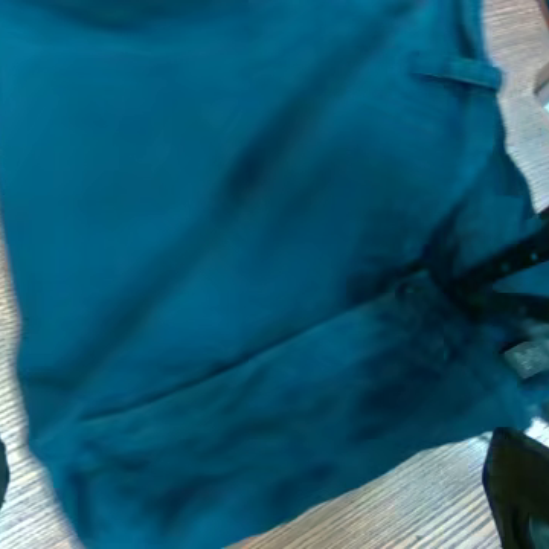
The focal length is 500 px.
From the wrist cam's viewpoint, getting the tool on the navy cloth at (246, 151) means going up.
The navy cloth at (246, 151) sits 0.26 metres from the camera.
